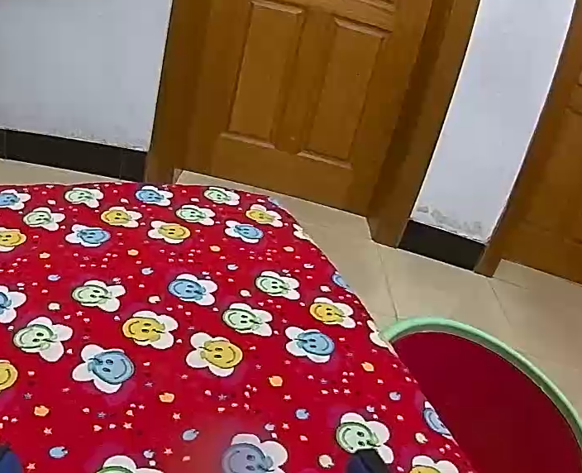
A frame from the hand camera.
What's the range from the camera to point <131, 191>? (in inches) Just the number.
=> 19.7
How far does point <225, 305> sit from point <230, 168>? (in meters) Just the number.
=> 1.695
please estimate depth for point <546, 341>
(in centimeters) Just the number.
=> 168.6
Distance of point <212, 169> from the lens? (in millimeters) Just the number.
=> 2026
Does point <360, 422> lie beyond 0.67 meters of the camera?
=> no
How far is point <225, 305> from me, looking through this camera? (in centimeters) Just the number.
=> 37.2
